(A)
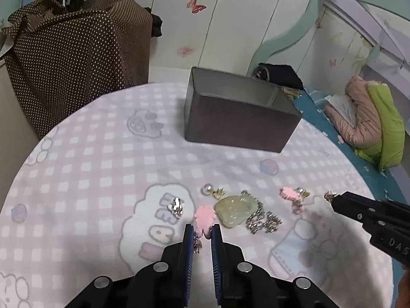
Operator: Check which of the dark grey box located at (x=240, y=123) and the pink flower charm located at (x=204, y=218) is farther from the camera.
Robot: the dark grey box
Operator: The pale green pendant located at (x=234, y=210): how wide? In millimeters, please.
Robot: 29 mm
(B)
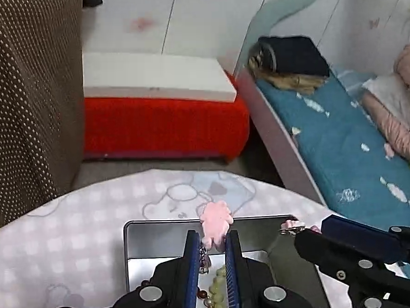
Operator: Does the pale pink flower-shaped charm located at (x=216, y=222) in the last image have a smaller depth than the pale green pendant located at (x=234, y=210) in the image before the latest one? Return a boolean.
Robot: true
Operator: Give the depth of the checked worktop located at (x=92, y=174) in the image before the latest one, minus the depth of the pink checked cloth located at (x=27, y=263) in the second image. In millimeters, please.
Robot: -30 mm
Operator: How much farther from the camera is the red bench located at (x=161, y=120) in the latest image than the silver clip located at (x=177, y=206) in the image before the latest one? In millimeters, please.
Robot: 887 mm
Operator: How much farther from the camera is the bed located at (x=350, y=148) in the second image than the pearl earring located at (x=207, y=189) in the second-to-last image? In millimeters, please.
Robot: 795 mm
